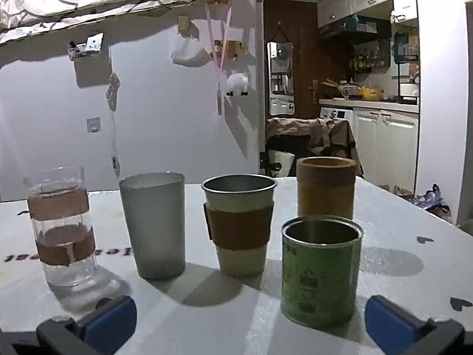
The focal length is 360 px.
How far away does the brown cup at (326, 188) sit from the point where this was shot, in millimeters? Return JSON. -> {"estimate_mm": 397}
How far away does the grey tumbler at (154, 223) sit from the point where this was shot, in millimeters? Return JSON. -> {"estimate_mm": 371}
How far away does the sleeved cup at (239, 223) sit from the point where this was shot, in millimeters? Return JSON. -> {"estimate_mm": 373}
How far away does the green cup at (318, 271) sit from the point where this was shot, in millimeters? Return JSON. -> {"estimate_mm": 288}
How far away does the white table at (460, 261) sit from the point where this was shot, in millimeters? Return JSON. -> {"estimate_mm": 405}
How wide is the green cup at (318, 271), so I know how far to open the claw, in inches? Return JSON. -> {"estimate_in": 2.7}
